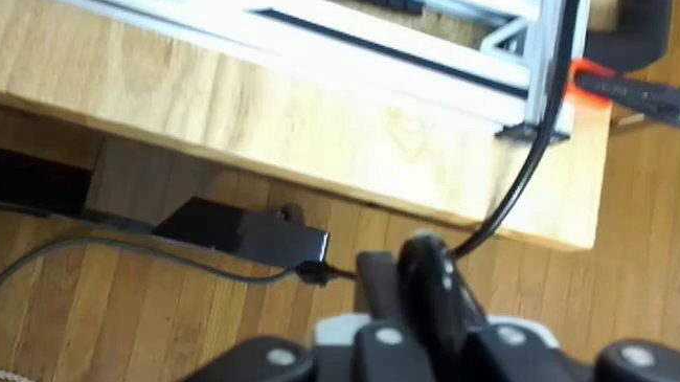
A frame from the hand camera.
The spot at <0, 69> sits 44.1 centimetres from the camera.
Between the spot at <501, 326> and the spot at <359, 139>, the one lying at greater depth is the spot at <359, 139>.
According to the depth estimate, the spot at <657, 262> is 149.1 centimetres from the camera.
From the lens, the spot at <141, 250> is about 114.9 centimetres away.
